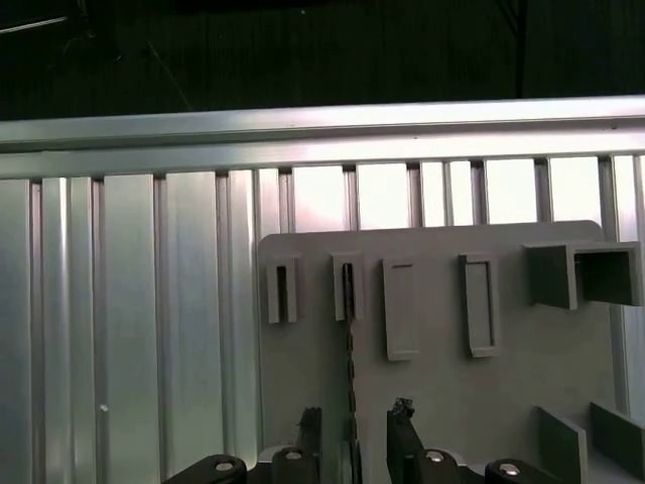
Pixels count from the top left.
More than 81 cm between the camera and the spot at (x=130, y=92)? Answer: yes
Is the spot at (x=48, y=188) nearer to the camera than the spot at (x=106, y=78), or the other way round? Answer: spot at (x=48, y=188)
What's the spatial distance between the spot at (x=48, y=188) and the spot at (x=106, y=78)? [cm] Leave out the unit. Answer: 102.4
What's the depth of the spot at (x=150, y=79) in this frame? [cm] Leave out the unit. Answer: 107.9
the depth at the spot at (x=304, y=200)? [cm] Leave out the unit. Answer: 24.6
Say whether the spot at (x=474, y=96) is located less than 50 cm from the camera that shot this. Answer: no
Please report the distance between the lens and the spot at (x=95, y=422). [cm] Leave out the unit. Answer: 24.1
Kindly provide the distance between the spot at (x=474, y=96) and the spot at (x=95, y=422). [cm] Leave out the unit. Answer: 110.8
